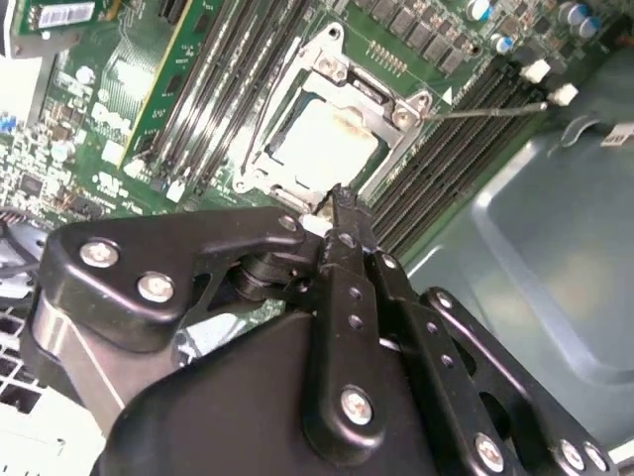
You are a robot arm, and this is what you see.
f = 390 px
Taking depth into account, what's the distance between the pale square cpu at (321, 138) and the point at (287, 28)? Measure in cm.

It's about 5.4 centimeters.

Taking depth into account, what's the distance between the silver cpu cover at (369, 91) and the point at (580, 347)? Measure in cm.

It's about 14.3 centimeters.

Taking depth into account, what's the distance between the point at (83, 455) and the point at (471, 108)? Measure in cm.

It's about 29.8 centimeters.

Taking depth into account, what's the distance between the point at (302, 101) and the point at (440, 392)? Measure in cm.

It's about 16.0 centimeters.

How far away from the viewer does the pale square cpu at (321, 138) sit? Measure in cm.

I'd say 20.4 centimeters.

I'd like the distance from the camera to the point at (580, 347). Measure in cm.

Looks like 14.2 centimeters.

